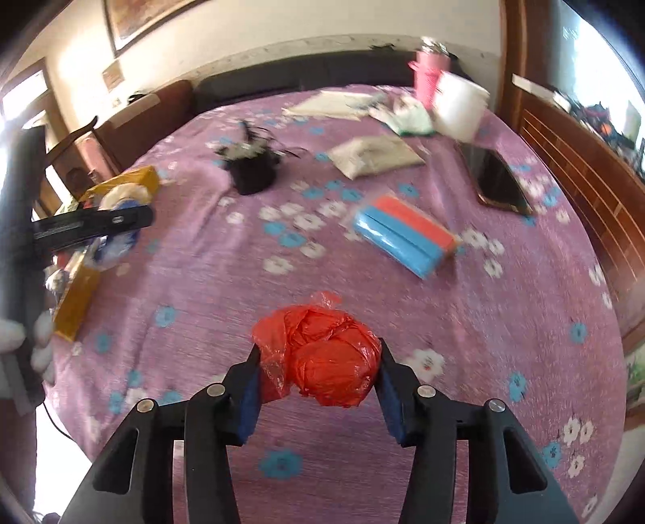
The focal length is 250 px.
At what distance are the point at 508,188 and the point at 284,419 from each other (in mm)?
341

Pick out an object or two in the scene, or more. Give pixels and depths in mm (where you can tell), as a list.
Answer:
- bin [77, 298]
- purple cloth [363, 282]: 186 mm
- red bag [321, 351]: 96 mm

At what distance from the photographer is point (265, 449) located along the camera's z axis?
0.120 m

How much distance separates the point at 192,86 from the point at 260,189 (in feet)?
6.510

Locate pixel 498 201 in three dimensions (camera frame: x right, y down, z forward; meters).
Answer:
(0.205, -0.087, 0.217)

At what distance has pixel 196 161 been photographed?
368mm

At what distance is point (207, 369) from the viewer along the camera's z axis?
0.516 ft

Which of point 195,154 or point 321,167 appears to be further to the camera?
point 195,154

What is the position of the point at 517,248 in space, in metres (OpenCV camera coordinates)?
(0.197, -0.029, 0.185)

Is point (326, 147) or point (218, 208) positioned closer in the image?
point (218, 208)

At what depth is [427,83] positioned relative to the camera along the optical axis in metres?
0.365

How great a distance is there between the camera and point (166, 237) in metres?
0.255

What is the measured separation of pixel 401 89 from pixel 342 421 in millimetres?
727

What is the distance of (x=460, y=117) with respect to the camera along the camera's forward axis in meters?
0.279

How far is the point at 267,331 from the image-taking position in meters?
0.106

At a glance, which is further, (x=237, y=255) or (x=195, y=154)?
(x=195, y=154)

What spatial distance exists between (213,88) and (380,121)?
1574 millimetres

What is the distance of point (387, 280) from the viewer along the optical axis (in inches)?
7.24
